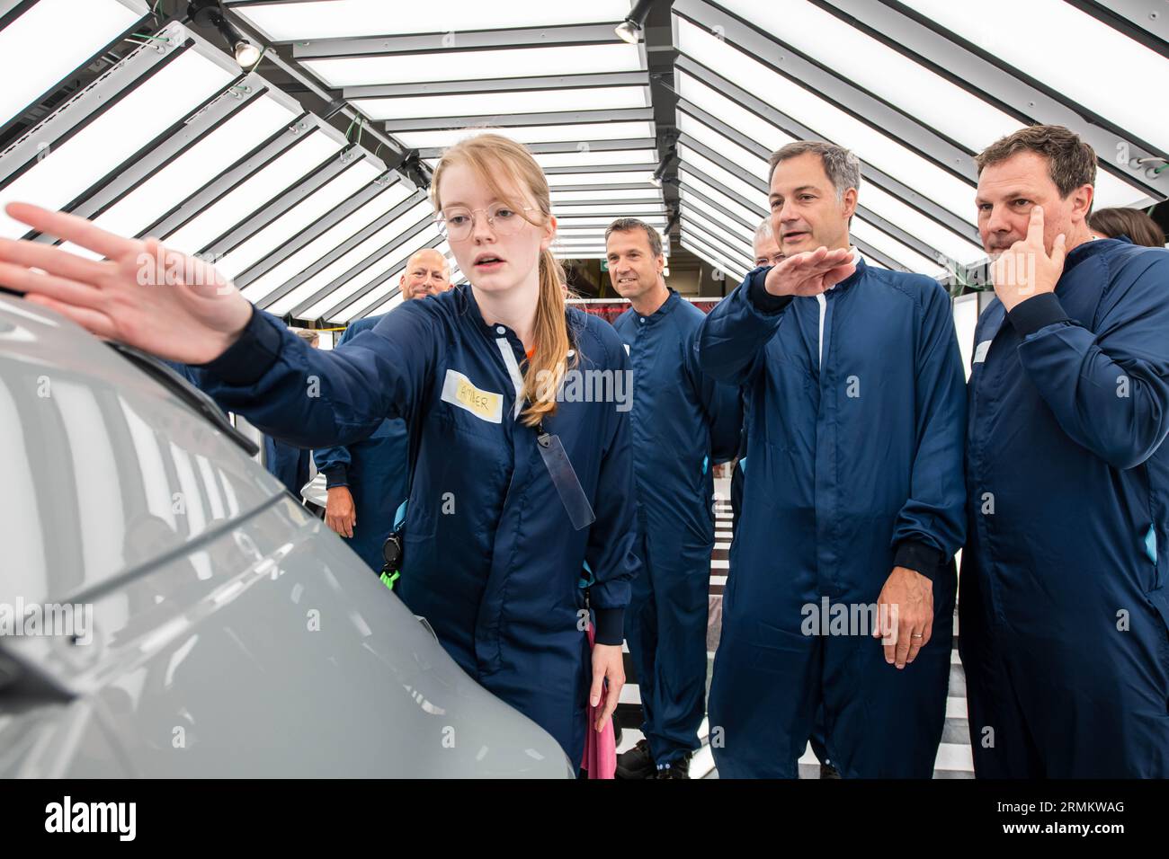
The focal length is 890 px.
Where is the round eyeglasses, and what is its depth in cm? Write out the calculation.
Location: (466, 221)
Edge pixels: (437, 224), (533, 207)
Size in pixels = sqrt((533 - 437)**2 + (224 - 207)**2) = 97 px
Actual size ~ 14.5 cm
Distance = focal length * actual size / size in pixels = 890 * 14.5 / 97 = 133.0 cm
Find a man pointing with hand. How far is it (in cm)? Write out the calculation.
Location: (838, 492)
Edge pixels: (834, 146), (848, 777)
Size in pixels = sqrt((848 - 834)**2 + (777 - 146)**2) = 631 px
Actual size ~ 124.8 cm
Distance = focal length * actual size / size in pixels = 890 * 124.8 / 631 = 176.0 cm
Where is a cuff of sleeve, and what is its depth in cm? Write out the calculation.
Location: (248, 353)
Edge pixels: (222, 380), (273, 325)
Size in pixels = sqrt((273 - 222)**2 + (380 - 325)**2) = 75 px
Actual size ~ 8.7 cm
Distance = focal length * actual size / size in pixels = 890 * 8.7 / 75 = 103.2 cm
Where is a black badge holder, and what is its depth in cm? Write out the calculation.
Location: (565, 479)
Edge pixels: (539, 426), (587, 526)
Size in pixels = sqrt((587 - 539)**2 + (526 - 426)**2) = 111 px
Actual size ~ 16.6 cm
Distance = focal length * actual size / size in pixels = 890 * 16.6 / 111 = 133.1 cm
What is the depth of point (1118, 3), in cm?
250.7
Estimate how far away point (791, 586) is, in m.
1.758
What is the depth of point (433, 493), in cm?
130.3
